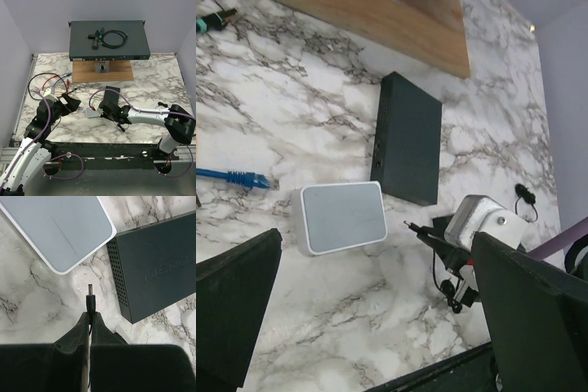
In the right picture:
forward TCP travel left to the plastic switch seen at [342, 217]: 121 mm
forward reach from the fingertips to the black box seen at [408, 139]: 246 mm
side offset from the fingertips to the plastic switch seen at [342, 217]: left: 43 mm
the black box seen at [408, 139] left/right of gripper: right
